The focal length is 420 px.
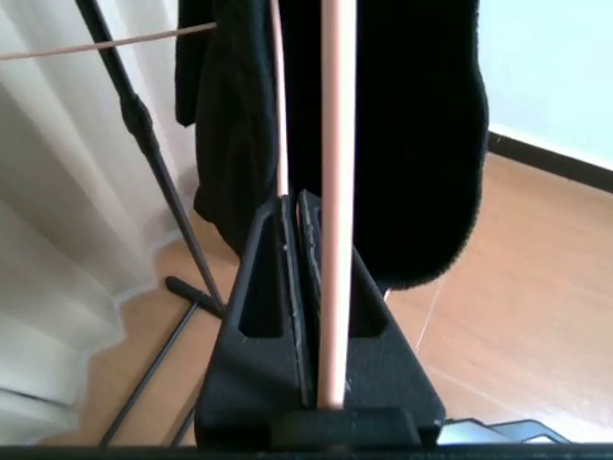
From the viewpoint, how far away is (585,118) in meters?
1.339

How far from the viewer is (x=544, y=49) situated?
4.067 feet

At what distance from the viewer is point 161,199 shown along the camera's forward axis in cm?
116.5

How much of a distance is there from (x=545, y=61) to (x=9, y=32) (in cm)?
133.4

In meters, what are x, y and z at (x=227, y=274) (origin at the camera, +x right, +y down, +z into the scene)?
(-0.248, 0.137, 1.287)

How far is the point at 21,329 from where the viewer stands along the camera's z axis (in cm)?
85.0

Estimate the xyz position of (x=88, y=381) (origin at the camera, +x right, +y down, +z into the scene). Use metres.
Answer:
(-0.617, 0.430, 1.116)

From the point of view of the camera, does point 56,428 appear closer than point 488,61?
Yes

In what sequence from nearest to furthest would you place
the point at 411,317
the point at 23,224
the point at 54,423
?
the point at 23,224 < the point at 54,423 < the point at 411,317

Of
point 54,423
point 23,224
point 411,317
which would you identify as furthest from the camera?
point 411,317

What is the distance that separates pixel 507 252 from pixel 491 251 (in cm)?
4.8

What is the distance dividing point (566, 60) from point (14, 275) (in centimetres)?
147.7

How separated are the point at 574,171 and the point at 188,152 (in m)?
1.261

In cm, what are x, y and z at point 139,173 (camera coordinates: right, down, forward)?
(-43.1, -14.7, 103.7)

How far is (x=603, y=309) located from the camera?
4.125ft

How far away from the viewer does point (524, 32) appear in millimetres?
1231

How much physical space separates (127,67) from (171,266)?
0.667m

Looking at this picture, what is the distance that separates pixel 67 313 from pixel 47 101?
491mm

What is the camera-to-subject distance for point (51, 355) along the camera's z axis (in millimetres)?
961

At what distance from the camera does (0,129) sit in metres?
0.612

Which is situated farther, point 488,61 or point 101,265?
point 488,61

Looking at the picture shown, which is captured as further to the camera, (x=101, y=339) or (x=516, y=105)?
(x=516, y=105)

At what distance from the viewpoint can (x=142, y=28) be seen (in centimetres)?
82.8
